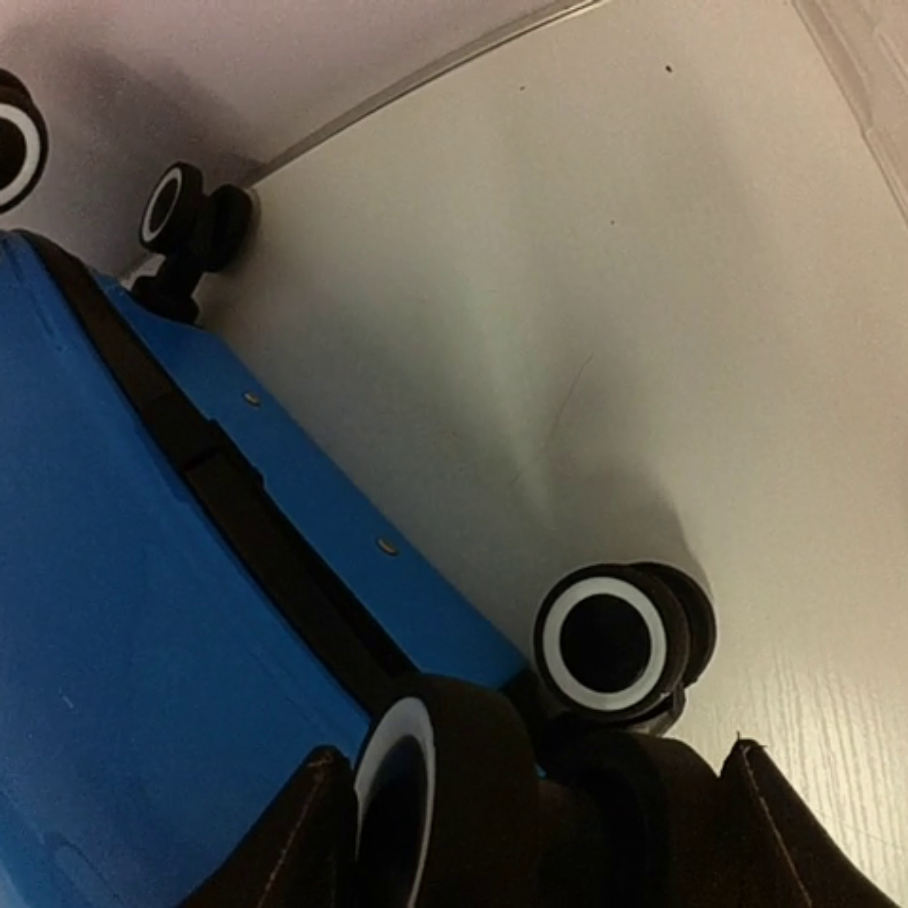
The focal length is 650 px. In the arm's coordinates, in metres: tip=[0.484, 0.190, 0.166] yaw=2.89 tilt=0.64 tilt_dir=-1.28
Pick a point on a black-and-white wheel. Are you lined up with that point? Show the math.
Black-and-white wheel: at (611, 632)
Spot straight below the gripper: (658, 645)
Gap right in the picture ≈ -0.015 m
Gap up in the picture ≈ 0.003 m
Picture right, in the arm's axes = (cos(yaw), sin(yaw)) = (cos(2.89), sin(2.89)) = (-0.969, 0.249)
Picture up, in the arm's axes = (-sin(yaw), cos(yaw)) = (-0.249, -0.969)
Move = gap right · picture right + gap up · picture up = -0.015 · (-0.969, 0.249) + 0.003 · (-0.249, -0.969) = (0.014, -0.007) m
New position = tip + move = (0.484, 0.190) + (0.014, -0.007) = (0.498, 0.183) m
Length of the move = √(0.014² + (-0.007)²) = 0.016 m
Lined up (within 0.02 m)? 0.016 < 0.02, so yes
